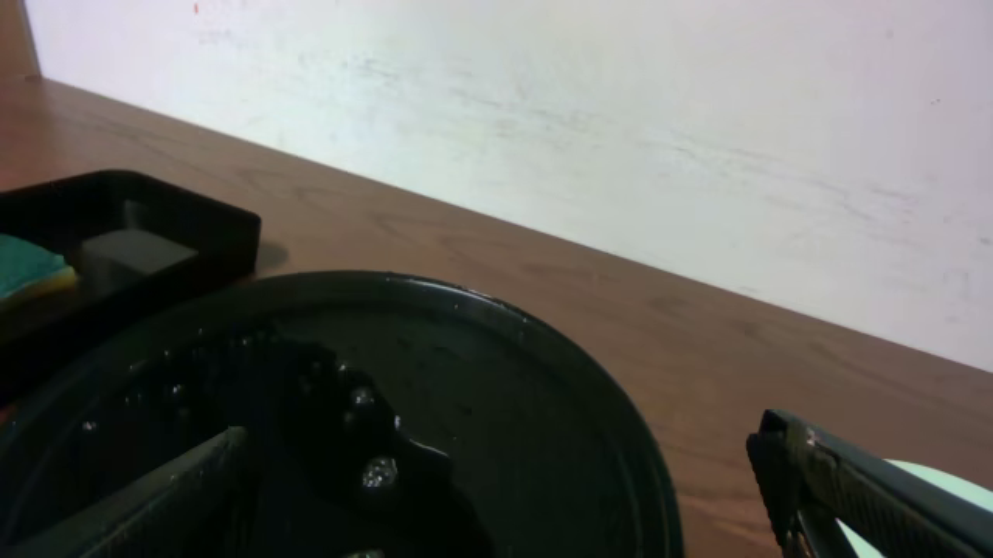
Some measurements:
Determine if the end effector, advanced 40 cm along its pointing direction, would still be short of the sponge at <36, 272>. Return a boolean. -> False
right shift needed to reach the sponge at <36, 272>? Return a boolean. -> False
